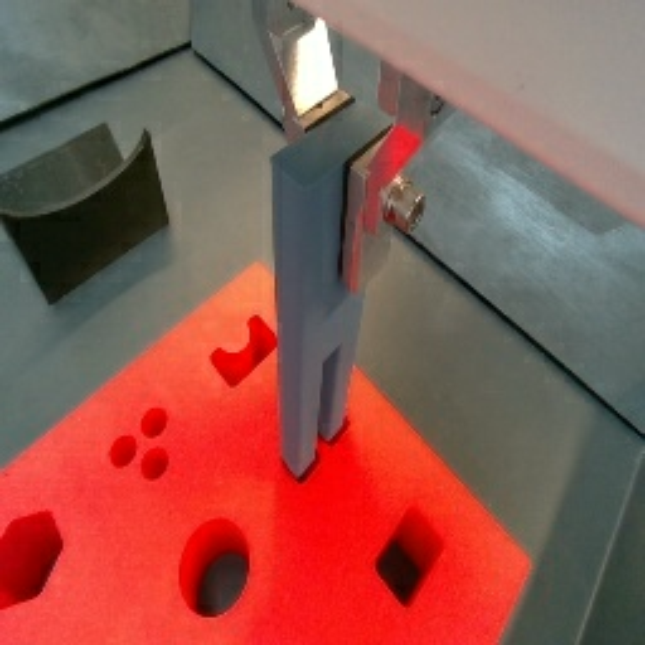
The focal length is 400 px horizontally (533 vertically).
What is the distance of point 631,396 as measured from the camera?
305 millimetres

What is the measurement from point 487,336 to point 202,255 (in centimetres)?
26.4

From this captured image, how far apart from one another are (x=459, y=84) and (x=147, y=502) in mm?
212

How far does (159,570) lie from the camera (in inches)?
7.80

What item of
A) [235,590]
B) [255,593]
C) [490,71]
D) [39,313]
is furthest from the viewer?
[39,313]

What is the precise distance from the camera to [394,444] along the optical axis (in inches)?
9.34

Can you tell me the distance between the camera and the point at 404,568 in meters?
0.25

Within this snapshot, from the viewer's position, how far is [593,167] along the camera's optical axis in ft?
0.21

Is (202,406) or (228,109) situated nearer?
(202,406)

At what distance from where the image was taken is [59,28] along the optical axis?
463 millimetres

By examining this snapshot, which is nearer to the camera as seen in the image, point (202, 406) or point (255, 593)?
point (255, 593)

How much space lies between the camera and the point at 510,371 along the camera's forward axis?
326 mm

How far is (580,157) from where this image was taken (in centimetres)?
6.5

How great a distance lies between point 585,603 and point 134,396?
299 mm

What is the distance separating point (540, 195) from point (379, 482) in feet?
0.81

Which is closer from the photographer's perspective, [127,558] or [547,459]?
[127,558]

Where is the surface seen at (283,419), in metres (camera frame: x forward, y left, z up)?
(0.195, 0.015, -0.035)

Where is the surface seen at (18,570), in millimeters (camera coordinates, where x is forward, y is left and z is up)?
(214, 162, -101)

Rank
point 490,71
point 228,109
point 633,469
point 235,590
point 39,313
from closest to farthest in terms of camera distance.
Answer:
point 490,71 → point 235,590 → point 633,469 → point 39,313 → point 228,109

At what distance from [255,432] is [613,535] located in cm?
24.8

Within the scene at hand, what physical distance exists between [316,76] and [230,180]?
1.010ft

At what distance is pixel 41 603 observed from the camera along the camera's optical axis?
7.43 inches

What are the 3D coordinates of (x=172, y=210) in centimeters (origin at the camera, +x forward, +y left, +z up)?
(40.0, 14.5, 8.8)
